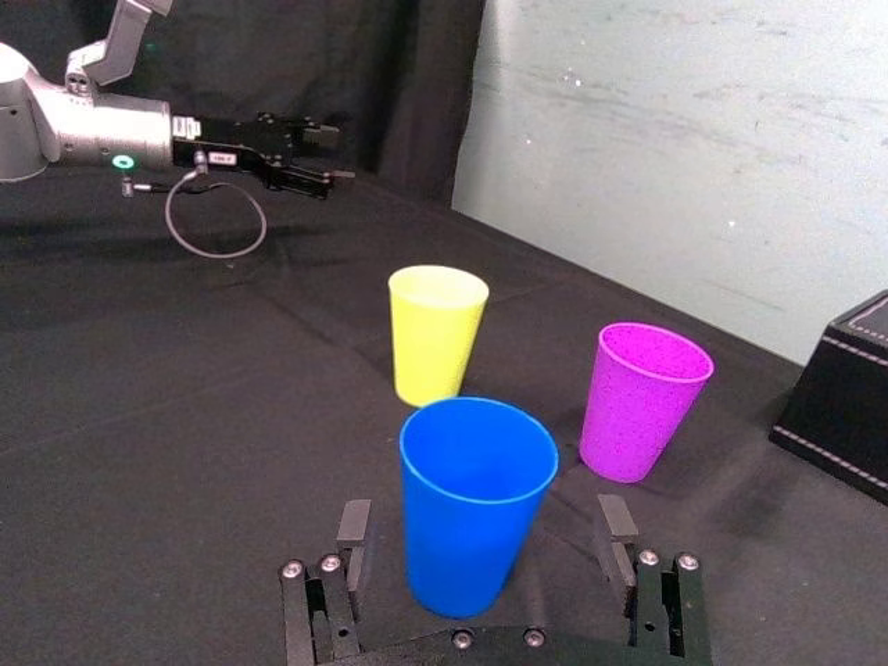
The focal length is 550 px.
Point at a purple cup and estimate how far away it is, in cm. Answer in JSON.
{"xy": [648, 375], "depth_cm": 28.2}
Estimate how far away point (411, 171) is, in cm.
104.3
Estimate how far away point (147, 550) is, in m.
0.250
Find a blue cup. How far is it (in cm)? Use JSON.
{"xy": [479, 461], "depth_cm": 25.9}
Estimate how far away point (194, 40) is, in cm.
80.3
